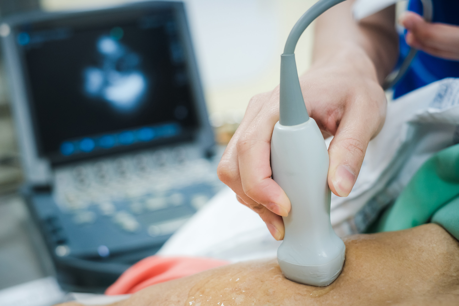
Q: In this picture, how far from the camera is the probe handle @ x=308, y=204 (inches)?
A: 11.1 in.
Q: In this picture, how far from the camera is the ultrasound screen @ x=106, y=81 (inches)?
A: 27.8 in.
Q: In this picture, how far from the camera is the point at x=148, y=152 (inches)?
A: 28.7 in.
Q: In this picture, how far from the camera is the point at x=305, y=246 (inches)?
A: 11.5 in.
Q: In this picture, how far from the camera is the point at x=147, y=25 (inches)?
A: 28.5 in.
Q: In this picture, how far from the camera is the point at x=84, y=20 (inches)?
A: 27.5 in.
